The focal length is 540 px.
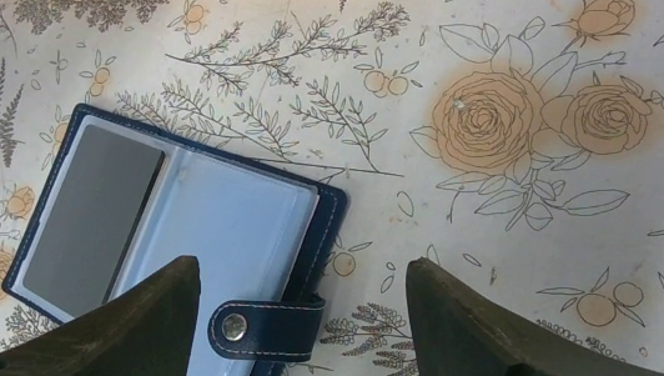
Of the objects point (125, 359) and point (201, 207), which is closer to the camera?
point (125, 359)

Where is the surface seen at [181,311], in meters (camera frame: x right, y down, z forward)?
(-0.035, 0.029, 0.123)

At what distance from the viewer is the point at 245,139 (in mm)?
243

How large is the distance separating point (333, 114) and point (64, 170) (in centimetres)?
14.1

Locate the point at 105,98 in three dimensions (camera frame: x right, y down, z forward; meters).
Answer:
(-0.119, -0.047, 0.278)

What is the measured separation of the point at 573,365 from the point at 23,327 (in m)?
0.268

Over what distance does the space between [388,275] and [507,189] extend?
0.178 feet

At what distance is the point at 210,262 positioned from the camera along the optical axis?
0.223 meters

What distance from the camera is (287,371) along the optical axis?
21.1cm

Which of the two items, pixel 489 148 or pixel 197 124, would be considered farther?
pixel 197 124

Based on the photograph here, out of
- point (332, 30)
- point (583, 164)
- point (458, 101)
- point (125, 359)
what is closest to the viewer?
point (125, 359)

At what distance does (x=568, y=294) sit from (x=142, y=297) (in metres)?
0.143

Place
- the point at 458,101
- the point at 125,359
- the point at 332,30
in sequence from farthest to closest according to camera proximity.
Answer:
the point at 332,30
the point at 458,101
the point at 125,359

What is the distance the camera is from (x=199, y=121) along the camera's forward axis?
0.834 feet

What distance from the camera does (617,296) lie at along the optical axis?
0.594ft

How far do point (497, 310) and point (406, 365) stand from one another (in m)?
0.102

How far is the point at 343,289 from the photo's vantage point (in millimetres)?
212

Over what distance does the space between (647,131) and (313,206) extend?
0.396 ft

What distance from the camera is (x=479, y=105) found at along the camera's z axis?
212mm

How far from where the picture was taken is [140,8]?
0.935 feet

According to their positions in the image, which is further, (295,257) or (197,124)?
(197,124)

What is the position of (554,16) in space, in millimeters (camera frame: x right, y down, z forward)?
(85, -65, 211)

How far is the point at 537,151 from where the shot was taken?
20.1cm
